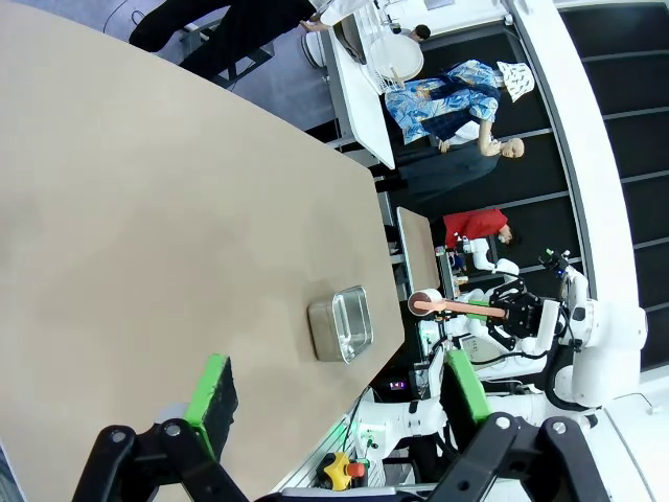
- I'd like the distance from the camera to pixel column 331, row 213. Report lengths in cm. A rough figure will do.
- The camera is 86 centimetres from pixel column 331, row 213.
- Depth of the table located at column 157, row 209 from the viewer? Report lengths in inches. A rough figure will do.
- I'd say 15 inches.
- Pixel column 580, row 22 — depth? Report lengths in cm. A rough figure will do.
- The depth is 303 centimetres.
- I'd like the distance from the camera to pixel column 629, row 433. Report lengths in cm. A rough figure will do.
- Estimated at 251 centimetres.
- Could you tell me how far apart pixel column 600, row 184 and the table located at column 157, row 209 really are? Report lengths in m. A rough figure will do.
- About 4.12 metres.
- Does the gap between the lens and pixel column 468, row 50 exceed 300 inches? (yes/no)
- No
